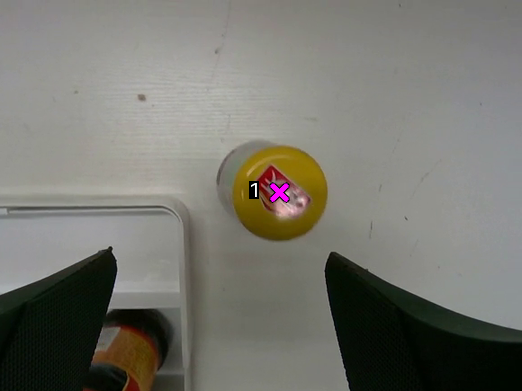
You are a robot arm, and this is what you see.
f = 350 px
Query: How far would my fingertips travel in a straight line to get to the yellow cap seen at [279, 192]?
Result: 4.5 cm.
